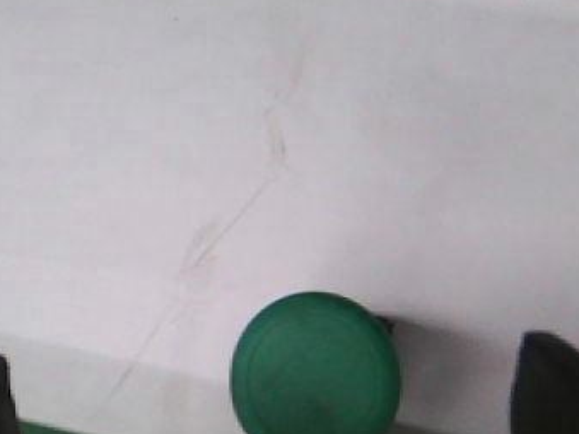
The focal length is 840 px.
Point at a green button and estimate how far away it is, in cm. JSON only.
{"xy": [316, 378], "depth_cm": 18.8}
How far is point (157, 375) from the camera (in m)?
0.27
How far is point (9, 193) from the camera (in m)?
0.29
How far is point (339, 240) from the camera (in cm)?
27.1
